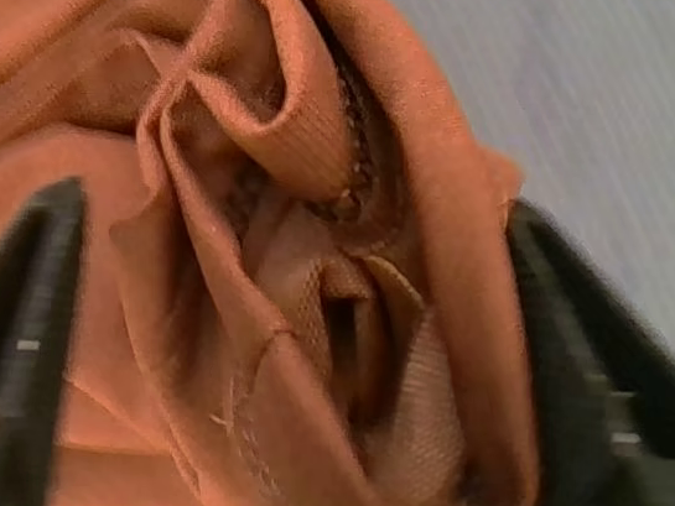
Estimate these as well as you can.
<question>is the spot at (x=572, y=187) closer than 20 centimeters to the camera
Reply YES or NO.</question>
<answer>NO</answer>
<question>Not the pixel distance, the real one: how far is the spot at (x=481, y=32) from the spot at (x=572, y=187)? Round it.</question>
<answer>The real-world distance between the spot at (x=481, y=32) and the spot at (x=572, y=187) is approximately 7 centimeters.</answer>
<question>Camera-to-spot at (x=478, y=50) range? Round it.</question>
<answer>The distance between the lens and the spot at (x=478, y=50) is 34 centimeters.</answer>
